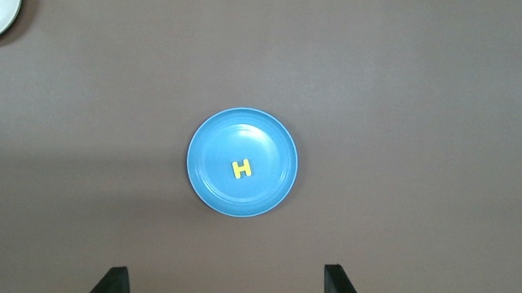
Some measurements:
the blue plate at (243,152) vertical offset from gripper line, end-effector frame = Up by 0.002 meters.
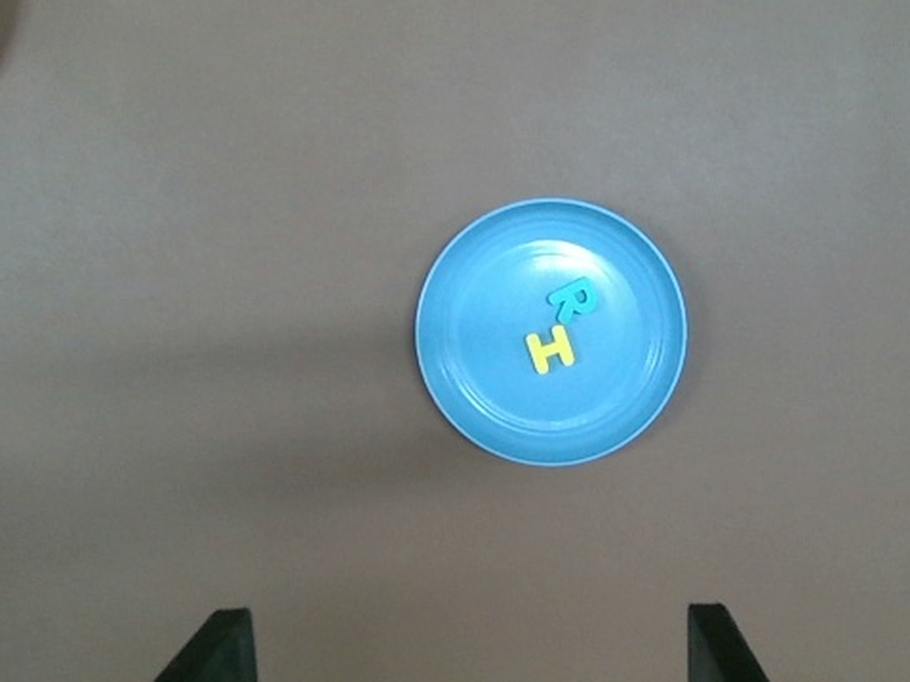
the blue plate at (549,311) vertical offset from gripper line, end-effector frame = Up by 0.042 meters.
